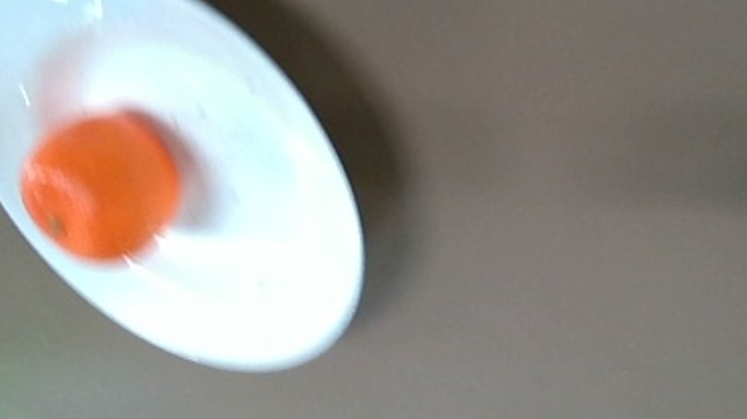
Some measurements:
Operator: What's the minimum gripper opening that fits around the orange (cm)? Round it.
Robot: Around 8 cm
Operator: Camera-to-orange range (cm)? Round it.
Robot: Around 36 cm
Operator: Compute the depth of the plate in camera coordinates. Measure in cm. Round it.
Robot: Around 41 cm
